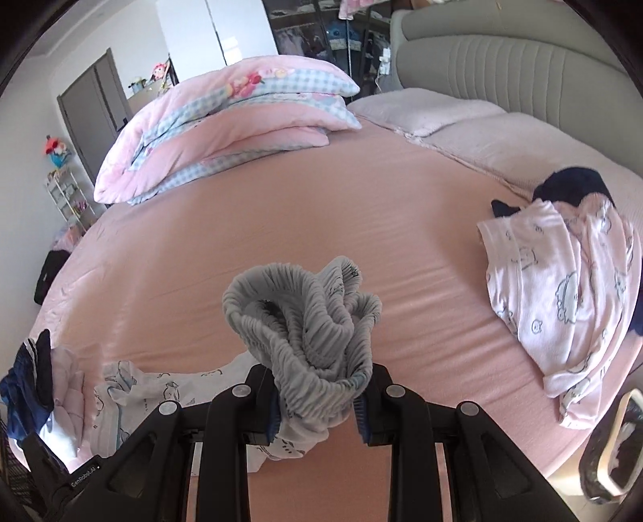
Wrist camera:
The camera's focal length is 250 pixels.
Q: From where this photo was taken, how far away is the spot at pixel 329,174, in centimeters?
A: 46.3 cm, roughly.
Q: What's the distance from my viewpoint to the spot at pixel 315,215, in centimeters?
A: It's about 36.6 cm away.
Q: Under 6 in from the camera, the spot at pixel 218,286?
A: no
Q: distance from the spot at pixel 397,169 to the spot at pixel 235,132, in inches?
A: They're about 17.2 in apart.
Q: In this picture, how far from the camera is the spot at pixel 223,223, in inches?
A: Its depth is about 16.8 in.
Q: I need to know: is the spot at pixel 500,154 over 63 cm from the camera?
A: no
